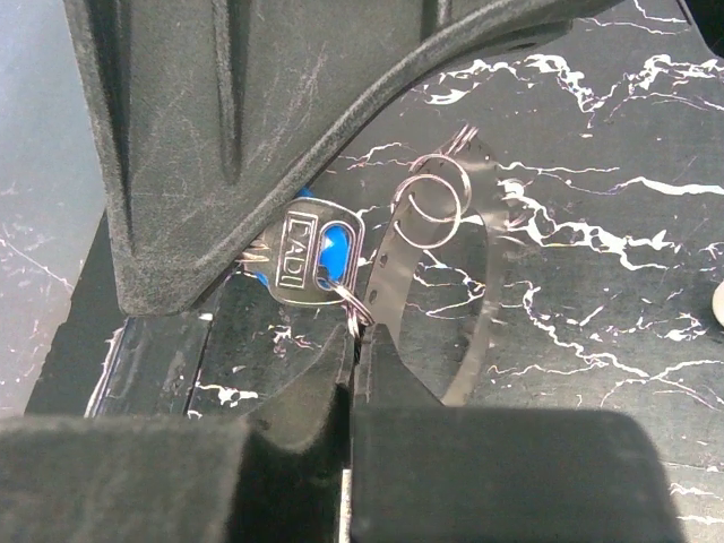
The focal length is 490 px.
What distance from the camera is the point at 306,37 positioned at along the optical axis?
0.304ft

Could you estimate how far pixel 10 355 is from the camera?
14.44 inches

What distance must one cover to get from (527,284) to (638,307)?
0.062m

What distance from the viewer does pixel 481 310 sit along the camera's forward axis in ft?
0.959

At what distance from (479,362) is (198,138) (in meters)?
0.225

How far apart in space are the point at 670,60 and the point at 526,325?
212 mm

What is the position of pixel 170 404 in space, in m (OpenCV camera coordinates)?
(-0.124, 0.086, 0.323)

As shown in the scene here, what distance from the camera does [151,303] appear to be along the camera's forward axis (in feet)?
0.340

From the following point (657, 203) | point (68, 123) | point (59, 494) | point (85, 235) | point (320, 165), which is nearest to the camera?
point (59, 494)

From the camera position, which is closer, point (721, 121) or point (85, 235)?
point (721, 121)

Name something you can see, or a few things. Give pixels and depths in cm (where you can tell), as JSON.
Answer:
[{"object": "small split ring", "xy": [355, 306]}, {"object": "key", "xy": [301, 259], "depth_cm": 11.1}]

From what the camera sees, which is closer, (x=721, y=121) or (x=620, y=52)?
(x=721, y=121)

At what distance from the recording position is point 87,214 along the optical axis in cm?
40.0

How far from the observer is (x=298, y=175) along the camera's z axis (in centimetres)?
9.7

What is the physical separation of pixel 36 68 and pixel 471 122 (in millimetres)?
427

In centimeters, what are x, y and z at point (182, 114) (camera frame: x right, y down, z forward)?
(-3.4, -2.9, 9.4)

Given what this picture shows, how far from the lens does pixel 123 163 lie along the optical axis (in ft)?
0.311

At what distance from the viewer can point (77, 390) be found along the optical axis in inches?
13.44
